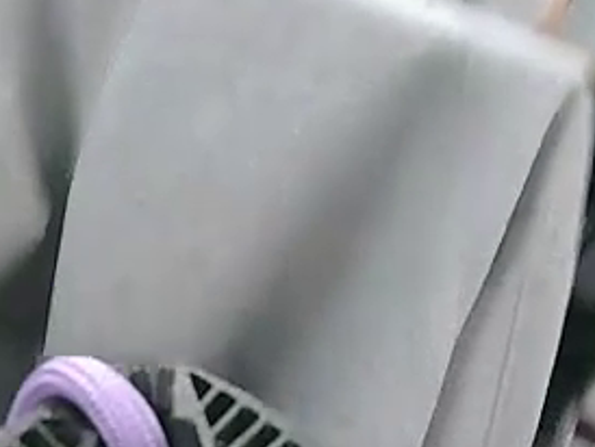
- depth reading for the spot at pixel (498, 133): 606 mm
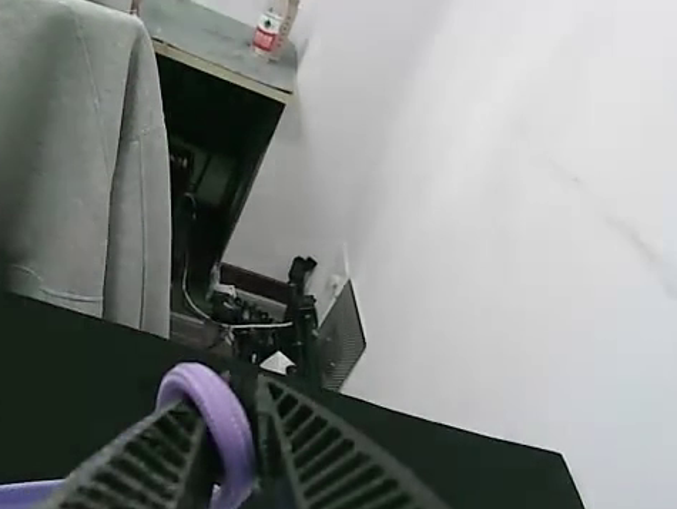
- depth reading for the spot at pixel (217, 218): 2082 mm
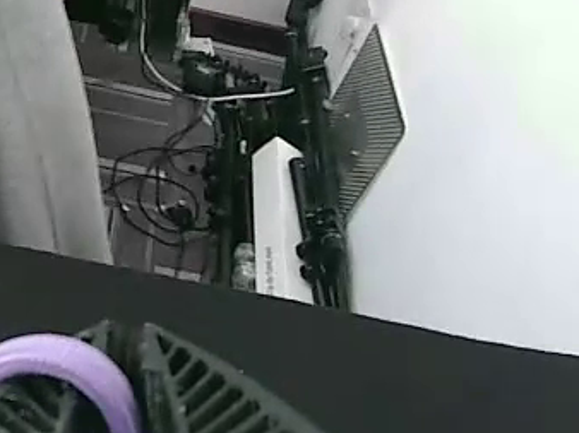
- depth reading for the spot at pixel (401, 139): 1213 mm
